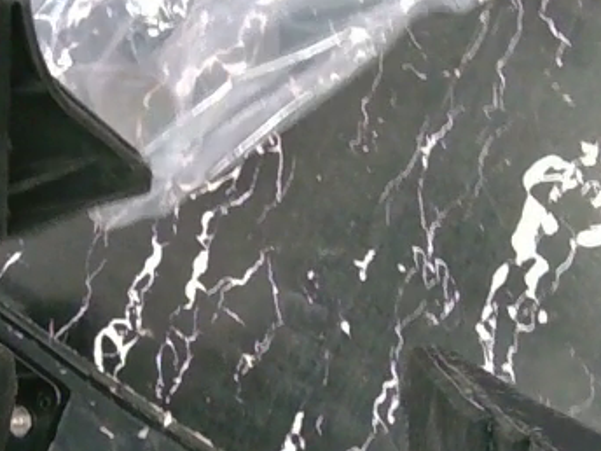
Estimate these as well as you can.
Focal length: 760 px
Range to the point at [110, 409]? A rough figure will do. About 0.46 m
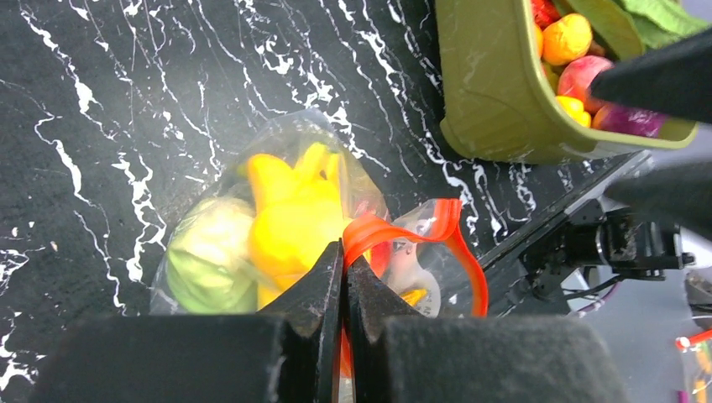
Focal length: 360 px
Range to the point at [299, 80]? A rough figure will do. About 0.41 m
